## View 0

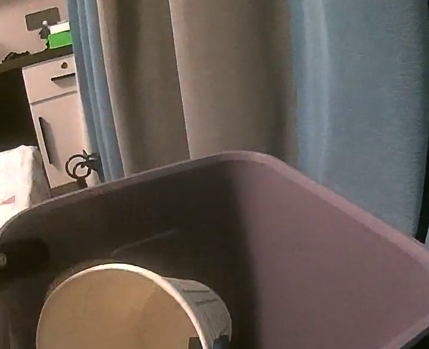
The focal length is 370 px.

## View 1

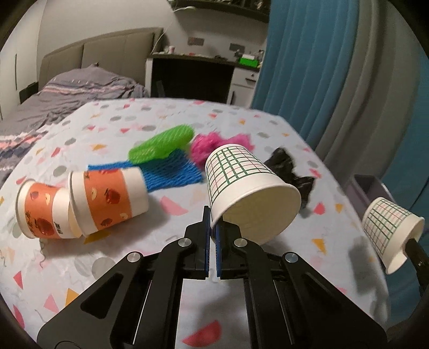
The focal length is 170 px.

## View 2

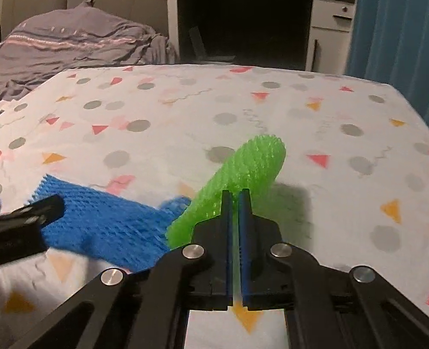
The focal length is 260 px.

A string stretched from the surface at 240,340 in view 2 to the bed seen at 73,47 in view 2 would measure 1.416 metres.
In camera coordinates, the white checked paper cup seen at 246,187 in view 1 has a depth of 0.093 metres.
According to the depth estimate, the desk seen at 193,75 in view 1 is 1.292 metres from the camera.
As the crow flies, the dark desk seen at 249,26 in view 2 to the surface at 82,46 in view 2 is 0.914 metres.
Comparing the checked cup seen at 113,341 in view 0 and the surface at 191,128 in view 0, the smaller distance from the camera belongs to the checked cup seen at 113,341 in view 0.
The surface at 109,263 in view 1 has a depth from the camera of 0.122 metres.
